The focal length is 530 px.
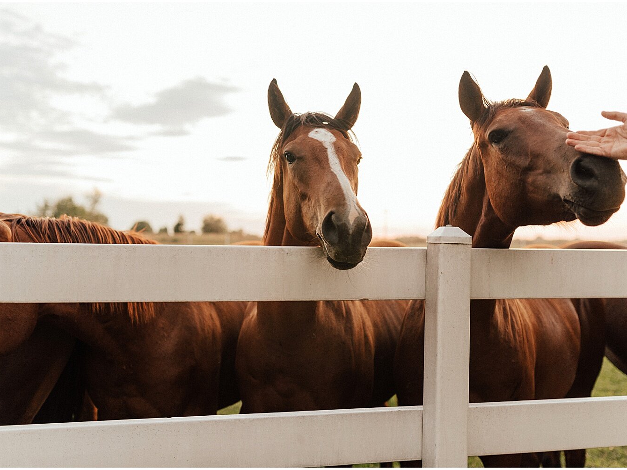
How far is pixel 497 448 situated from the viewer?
1921 mm

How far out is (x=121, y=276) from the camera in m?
1.67

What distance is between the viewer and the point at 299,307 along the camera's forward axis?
8.45ft

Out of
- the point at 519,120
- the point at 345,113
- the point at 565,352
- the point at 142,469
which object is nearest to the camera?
the point at 142,469

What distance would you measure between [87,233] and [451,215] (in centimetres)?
194

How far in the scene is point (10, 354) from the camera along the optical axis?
8.99ft

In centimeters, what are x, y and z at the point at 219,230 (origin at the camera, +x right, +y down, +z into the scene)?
(-465, -23, 2627)

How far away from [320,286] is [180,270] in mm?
480

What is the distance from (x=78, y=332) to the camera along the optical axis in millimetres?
2748

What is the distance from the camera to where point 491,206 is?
262 centimetres

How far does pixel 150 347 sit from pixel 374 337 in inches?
50.6

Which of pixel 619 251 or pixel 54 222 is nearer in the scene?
pixel 619 251

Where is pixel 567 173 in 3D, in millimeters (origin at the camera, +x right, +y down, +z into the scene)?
(989, -240, 2046)

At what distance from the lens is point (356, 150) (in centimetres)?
252

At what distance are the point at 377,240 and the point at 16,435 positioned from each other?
10.8 ft

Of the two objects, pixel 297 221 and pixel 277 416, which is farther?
pixel 297 221

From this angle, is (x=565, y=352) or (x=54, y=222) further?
(x=565, y=352)

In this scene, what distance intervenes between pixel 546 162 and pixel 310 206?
991mm

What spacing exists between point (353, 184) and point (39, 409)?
2.33 meters

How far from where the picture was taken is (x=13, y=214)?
2804mm

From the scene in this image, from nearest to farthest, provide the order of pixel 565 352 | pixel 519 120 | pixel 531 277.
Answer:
pixel 531 277 → pixel 519 120 → pixel 565 352

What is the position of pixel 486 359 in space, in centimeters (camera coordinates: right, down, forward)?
(88, 63, 267)

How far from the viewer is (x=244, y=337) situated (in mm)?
2887
